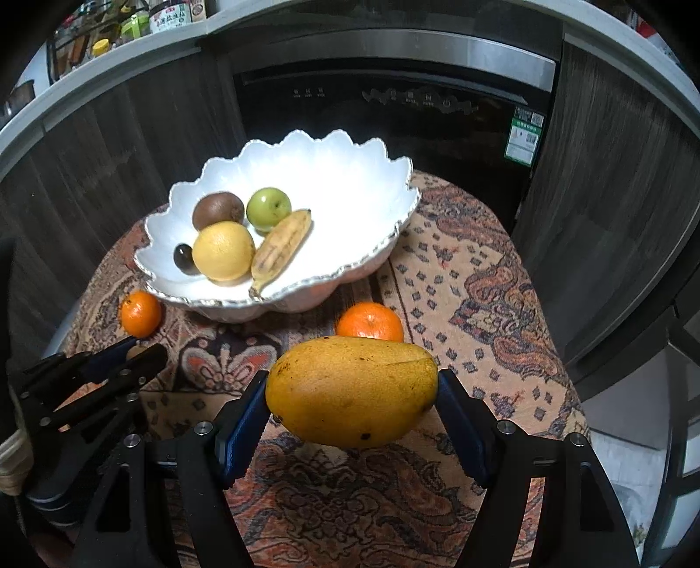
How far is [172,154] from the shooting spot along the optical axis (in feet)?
1.344

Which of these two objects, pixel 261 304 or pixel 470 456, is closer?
pixel 470 456

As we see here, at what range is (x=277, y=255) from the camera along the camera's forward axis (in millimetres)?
230

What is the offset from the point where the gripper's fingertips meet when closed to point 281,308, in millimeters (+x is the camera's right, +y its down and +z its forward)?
(-48, -31, 44)

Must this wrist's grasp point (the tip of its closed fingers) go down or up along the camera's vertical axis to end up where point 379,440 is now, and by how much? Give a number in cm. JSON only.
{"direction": "down", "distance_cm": 2.2}

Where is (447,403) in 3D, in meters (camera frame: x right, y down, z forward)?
(0.037, 0.041, 0.097)

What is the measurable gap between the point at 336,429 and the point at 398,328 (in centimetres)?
9.6

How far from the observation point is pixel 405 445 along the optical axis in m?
0.157

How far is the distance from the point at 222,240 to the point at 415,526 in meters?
0.259

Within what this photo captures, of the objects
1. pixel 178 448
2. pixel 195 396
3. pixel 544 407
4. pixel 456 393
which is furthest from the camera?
pixel 195 396

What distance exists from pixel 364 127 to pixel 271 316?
363 mm

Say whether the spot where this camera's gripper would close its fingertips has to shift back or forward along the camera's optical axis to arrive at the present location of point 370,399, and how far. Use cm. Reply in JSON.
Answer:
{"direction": "back", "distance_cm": 3.2}

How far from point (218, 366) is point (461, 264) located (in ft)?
0.787

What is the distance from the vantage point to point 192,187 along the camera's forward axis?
10.91 inches

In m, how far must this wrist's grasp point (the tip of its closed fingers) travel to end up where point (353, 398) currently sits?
0.033

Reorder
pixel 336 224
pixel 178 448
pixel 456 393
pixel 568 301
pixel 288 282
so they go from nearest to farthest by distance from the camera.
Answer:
pixel 178 448 < pixel 456 393 < pixel 288 282 < pixel 336 224 < pixel 568 301

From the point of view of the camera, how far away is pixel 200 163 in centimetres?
48.5

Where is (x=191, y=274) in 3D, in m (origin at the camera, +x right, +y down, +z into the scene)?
(-0.165, -0.026, 0.239)

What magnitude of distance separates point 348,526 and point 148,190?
618 millimetres

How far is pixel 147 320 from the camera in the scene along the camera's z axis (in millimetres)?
203

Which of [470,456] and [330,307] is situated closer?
[470,456]

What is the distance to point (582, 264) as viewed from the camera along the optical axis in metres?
0.356

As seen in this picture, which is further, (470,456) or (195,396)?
(195,396)

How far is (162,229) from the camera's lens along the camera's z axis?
0.238 metres

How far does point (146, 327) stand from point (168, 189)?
40.7cm

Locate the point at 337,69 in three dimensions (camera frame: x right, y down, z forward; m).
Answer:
(-0.028, -0.381, 0.323)

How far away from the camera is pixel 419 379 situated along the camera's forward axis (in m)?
0.105
